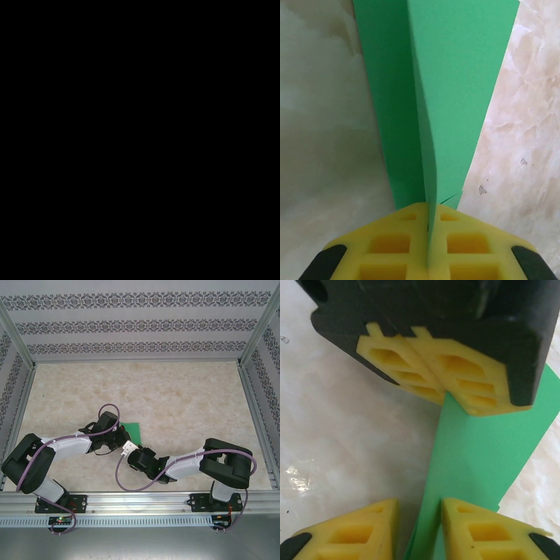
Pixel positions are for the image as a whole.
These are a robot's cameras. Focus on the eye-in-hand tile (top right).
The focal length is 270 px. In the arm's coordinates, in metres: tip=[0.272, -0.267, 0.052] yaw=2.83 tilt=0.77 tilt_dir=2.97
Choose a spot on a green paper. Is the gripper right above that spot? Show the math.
Green paper: pixel (445, 77)
Spot straight below the gripper: (370, 174)
Offset right in the image ~ 0.042 m
Offset up in the image ~ 0.039 m
Image right, in the arm's axes = (cos(yaw), sin(yaw)) = (cos(2.83), sin(2.83)) = (-0.952, 0.307)
Image up, in the arm's axes = (-sin(yaw), cos(yaw)) = (-0.307, -0.952)
Move = offset right * image right + offset up * image up = 0.042 * (-0.952, 0.307) + 0.039 * (-0.307, -0.952) = (-0.052, -0.024) m
Target = tip + move = (0.272, -0.267) + (-0.052, -0.024) = (0.220, -0.291) m
Length of the move = sqrt((-0.052)**2 + (-0.024)**2) = 0.057 m
Lined up (within 0.02 m)? 0.057 >= 0.02, so no
